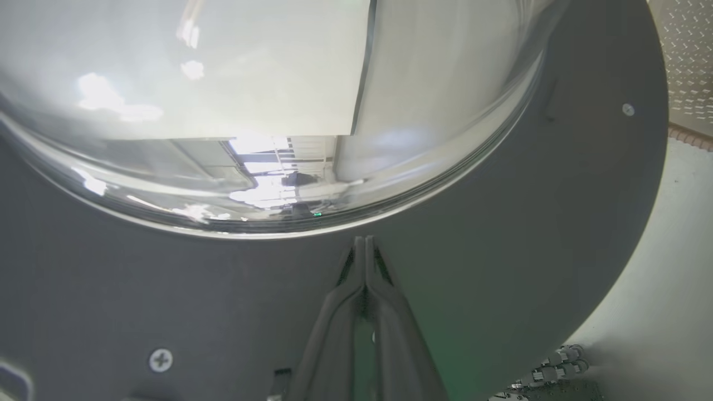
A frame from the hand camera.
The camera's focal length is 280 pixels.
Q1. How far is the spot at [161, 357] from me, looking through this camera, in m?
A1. I'd say 0.109 m.

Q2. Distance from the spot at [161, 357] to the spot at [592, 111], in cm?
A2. Straight line: 24.8 cm.

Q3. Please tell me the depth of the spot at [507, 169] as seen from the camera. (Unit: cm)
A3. Somewhere near 14.0 cm.

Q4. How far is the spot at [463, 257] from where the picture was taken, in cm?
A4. 12.9 cm, roughly.

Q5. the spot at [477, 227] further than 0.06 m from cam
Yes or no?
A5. Yes.

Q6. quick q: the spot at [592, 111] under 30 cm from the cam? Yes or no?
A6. Yes.

